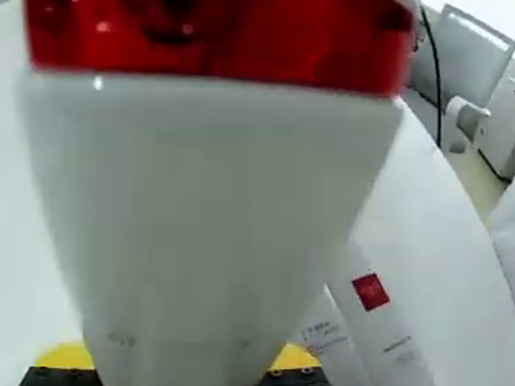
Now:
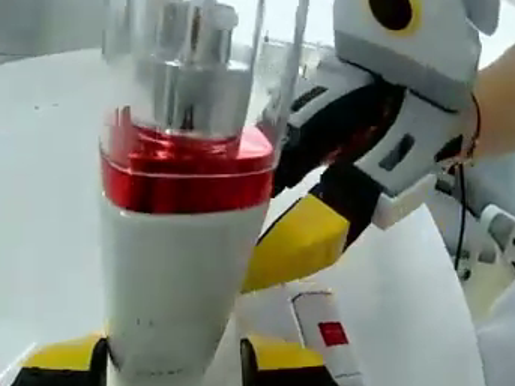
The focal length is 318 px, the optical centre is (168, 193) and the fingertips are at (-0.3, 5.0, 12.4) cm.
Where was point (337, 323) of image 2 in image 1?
[372, 275]
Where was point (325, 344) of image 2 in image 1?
[362, 306]
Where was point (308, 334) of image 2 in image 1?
[343, 300]
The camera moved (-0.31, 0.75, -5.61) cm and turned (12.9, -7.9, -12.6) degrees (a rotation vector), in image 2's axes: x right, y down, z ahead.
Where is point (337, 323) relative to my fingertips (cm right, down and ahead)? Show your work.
Match in image 1: (372, 275)
Lens distortion: noticeable, but triangulation still works here
Without the rotation = (372, 275) rotated by (-12.9, 7.9, 12.6) degrees = (432, 432)
Disparity in y = 432 − 323 = 109 px
Pixels from centre = 432 − 193 = 239 px
Depth = (focal length × move down − pixels from centre × move ahead) / disparity = (318 × 0.75 − 239 × (-5.61)) / 109 = (238.5 − (-1340.79)) / 109 = 1579.29 / 109 = 14.5 cm
Right of the camera ≈ 9.2 cm
Down from the camera ≈ 7.1 cm
Offset = (right, down, depth) − fingertips = (9.2, 7.1, 14.5) − (-0.3, 5.0, 12.4) = (9.5, 2.1, 2.1) cm
Between the fingers? no
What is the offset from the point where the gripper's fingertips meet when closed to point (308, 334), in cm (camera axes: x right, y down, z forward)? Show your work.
Match in image 1: (343, 300)
Lens distortion: noticeable, but triangulation still works here
Without the rotation = (343, 300) rotated by (-12.9, 7.9, 12.6) degrees = (390, 455)
Disparity in y = 455 − 334 = 121 px
Pixels from centre = 455 − 193 = 262 px
Depth = (focal length × move down − pixels from centre × move ahead) / disparity = (318 × 0.75 − 262 × (-5.61)) / 121 = (238.5 − (-1469.82)) / 121 = 1708.32 / 121 = 14.1 cm
Right of the camera ≈ 7.2 cm
Down from the camera ≈ 7.2 cm
Offset = (right, down, depth) − fingertips = (7.2, 7.2, 14.1) − (-0.3, 5.0, 12.4) = (7.5, 2.2, 1.7) cm
Between the fingers? no
